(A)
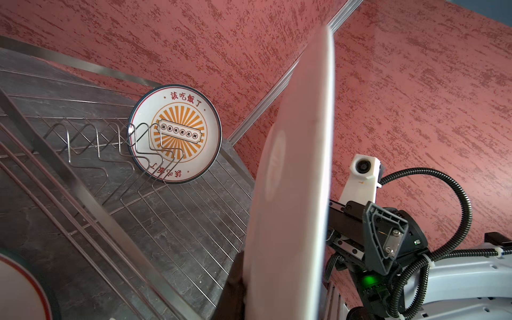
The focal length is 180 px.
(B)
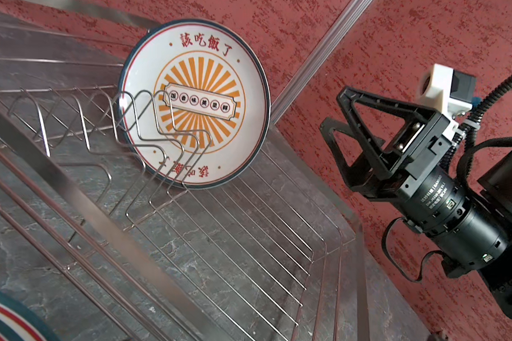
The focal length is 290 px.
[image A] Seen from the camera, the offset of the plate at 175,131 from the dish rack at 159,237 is 0 mm right, 169 mm up and 59 mm forward.
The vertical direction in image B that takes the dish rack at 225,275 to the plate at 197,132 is up.
